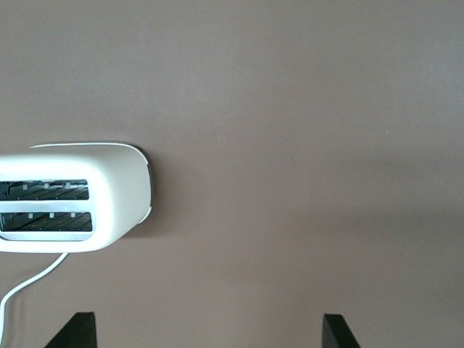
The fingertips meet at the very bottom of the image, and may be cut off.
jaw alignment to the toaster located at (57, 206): Left by 22.5 cm, up by 1.2 cm.
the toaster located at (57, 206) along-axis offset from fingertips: 34.7 cm.
